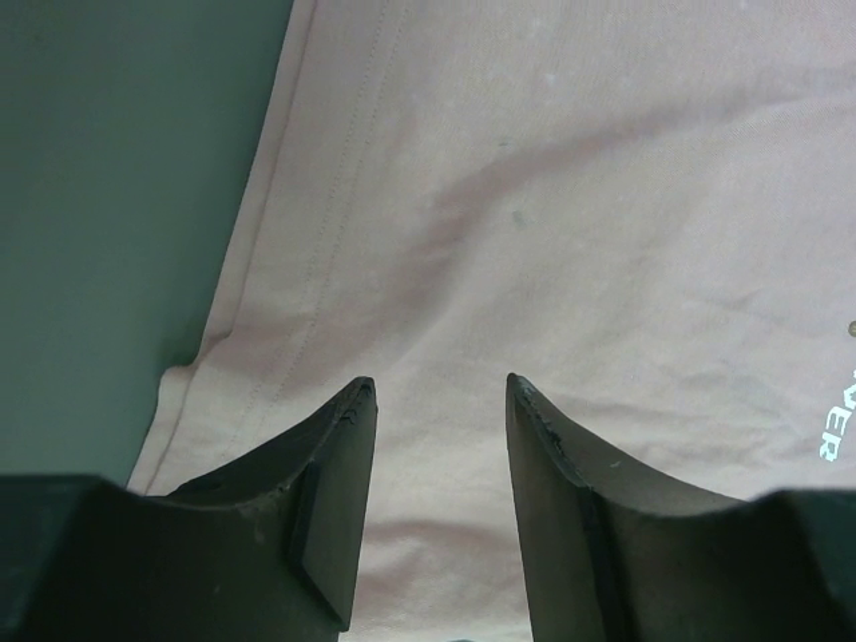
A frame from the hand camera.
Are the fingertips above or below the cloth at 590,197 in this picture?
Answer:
below
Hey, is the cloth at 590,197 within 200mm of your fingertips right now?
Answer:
yep
